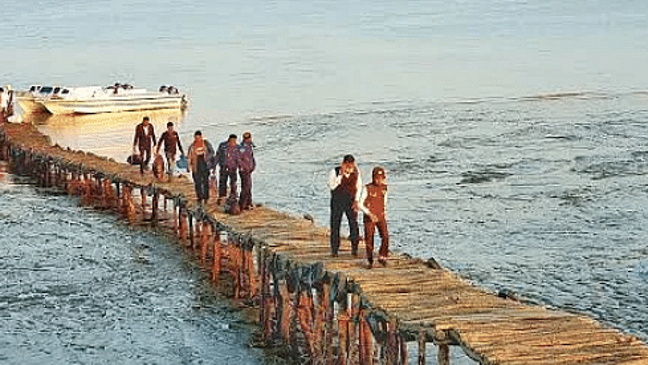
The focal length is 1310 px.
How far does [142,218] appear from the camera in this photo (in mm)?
37815

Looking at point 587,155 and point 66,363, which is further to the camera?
point 587,155

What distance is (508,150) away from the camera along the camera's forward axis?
5015 centimetres

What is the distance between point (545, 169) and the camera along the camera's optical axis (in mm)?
45447

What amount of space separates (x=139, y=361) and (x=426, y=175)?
21.6 m

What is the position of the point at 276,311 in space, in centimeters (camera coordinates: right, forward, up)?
(-90, 2472, -243)

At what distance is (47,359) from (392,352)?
8072mm

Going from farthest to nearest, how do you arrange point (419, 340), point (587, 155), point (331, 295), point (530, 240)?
point (587, 155)
point (530, 240)
point (331, 295)
point (419, 340)

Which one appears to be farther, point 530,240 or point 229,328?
point 530,240

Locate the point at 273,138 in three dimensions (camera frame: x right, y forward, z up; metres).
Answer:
(-2.13, 55.22, 1.85)

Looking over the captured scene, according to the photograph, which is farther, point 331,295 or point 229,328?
point 229,328

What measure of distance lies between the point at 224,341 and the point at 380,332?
6179 millimetres

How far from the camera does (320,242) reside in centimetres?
2452

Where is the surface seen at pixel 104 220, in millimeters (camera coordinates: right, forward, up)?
(-6337, 37551, -1107)

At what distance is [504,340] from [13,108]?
52058 millimetres

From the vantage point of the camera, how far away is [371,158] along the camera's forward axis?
4899cm

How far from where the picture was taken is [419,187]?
4217 cm

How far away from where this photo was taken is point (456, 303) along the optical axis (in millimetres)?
19084

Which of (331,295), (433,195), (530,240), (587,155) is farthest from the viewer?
(587,155)

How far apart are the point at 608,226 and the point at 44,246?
15.3m

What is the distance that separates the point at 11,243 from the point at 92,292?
595 cm

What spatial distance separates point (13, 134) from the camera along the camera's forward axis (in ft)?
167

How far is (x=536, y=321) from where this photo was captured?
18.1 meters
